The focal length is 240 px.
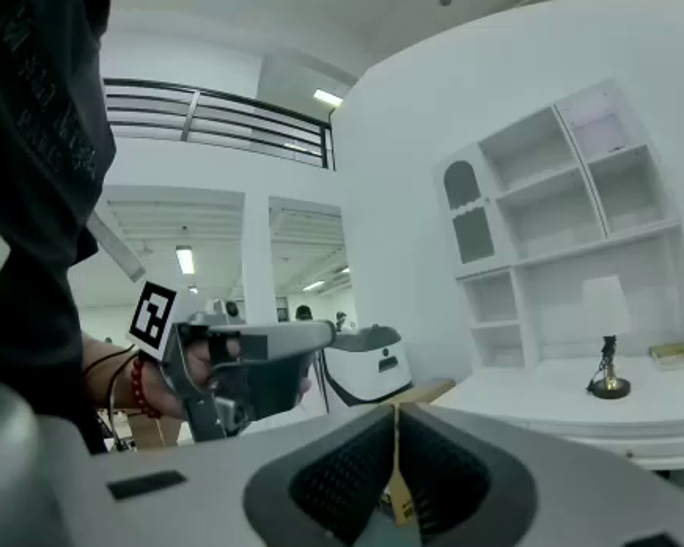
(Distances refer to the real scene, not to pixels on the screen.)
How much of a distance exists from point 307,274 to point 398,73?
3.74 meters

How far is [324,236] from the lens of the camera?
379.7cm

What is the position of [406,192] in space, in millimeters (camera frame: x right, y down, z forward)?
(467, -614, 1690)

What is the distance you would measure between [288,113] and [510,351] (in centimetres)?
332.4

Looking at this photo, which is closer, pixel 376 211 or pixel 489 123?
pixel 489 123

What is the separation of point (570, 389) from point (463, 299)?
63.0 centimetres

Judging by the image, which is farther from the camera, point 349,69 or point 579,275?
point 349,69

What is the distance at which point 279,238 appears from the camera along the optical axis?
11.974 ft

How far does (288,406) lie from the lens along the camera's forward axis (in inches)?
8.11

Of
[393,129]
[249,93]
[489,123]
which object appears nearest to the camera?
[489,123]

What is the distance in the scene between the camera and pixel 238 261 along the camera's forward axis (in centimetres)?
387.6

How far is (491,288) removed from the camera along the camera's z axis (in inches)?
43.76

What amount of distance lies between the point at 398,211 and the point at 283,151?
1.77 metres

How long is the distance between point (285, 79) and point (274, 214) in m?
2.79

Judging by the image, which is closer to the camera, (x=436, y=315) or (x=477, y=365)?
(x=477, y=365)

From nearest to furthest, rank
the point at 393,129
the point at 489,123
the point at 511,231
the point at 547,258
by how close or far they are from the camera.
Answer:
the point at 547,258
the point at 511,231
the point at 489,123
the point at 393,129

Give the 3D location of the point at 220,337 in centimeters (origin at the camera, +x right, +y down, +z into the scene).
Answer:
(-10.3, 5.2, 19.3)

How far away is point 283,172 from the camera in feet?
7.53

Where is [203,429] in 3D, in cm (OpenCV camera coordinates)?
(-12.3, 12.9, 17.2)

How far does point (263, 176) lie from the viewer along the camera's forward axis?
218.1 cm

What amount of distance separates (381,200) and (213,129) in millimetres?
2104

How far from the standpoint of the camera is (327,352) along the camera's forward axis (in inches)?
55.75

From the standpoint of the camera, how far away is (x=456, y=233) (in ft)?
3.54
